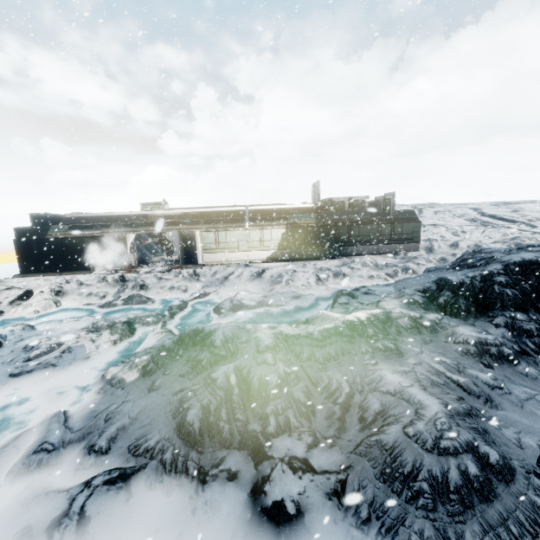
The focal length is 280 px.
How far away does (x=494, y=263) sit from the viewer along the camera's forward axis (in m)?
12.0

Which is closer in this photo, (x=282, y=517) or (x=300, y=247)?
(x=282, y=517)

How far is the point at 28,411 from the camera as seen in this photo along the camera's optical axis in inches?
291

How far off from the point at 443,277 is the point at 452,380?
7.43 metres

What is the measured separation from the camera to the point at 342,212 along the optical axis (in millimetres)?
22549

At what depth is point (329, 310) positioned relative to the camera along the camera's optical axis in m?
13.7

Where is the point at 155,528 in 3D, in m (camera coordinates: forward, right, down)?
(4.43, -1.82, 4.11)

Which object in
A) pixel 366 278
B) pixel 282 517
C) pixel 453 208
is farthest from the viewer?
pixel 453 208

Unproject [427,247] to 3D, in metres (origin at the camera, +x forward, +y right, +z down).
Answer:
(24.75, 14.02, -1.99)

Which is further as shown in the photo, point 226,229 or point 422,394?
point 226,229

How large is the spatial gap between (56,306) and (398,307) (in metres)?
18.0

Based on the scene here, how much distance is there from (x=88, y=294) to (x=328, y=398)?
16.6 m

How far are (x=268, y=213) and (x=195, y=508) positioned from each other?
2169 cm

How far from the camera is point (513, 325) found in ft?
31.3

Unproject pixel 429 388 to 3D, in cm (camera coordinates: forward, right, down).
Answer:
(630, 362, 267)

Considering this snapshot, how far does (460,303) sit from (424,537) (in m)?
9.36

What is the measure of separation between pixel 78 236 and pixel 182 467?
2202 centimetres

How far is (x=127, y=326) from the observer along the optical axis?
38.0ft

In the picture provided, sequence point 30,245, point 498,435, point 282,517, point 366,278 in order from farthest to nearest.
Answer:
point 30,245, point 366,278, point 498,435, point 282,517

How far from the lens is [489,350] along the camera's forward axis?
26.2 feet

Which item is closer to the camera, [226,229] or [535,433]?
[535,433]

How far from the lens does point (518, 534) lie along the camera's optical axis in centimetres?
390

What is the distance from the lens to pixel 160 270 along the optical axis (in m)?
20.6
